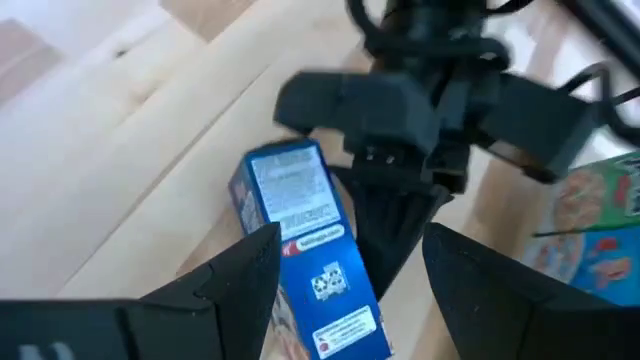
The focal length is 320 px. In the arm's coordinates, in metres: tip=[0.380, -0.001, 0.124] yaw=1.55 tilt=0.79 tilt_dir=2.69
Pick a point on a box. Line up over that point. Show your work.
Box: pixel (321, 260)
Spot straight below the gripper: (265, 265)
Gap right in the image: about 0.008 m
Gap up in the image: about -0.004 m
Image right, in the arm's axes = (cos(yaw), sin(yaw)) = (cos(1.55), sin(1.55)) = (0.021, 1.000)
Image up, in the arm's axes = (-sin(yaw), cos(yaw)) = (-1.000, 0.021)
Move = gap right * image right + gap up * image up = 0.008 * (0.021, 1.000) + (-0.004) * (-1.000, 0.021) = (0.004, 0.008) m
Goal = tip + move = (0.380, -0.001) + (0.004, 0.008) = (0.384, 0.007) m
Length of the move = sqrt(0.004^2 + 0.008^2) = 0.009 m
Lined up to begin with (within 0.02 m)? 0.009 < 0.02, so yes
